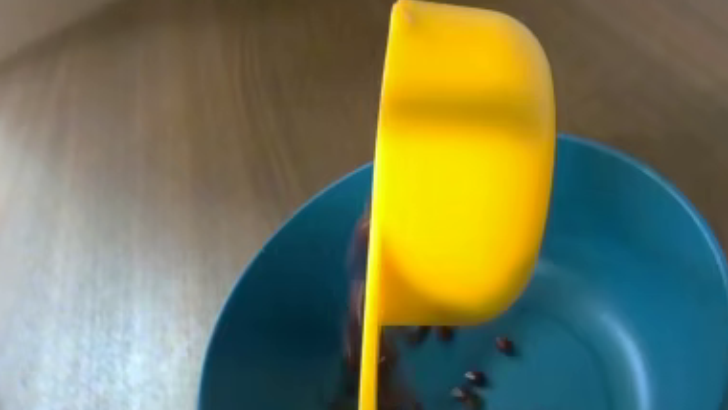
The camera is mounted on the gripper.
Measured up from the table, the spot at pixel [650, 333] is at 57mm.
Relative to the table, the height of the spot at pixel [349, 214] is 89mm.
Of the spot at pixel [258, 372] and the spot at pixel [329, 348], the spot at pixel [258, 372] is higher.
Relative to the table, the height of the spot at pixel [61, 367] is 0mm.
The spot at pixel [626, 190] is 96mm above the table.
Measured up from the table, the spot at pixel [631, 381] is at 42mm.
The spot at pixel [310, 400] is 54mm above the table.
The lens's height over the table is 260mm.
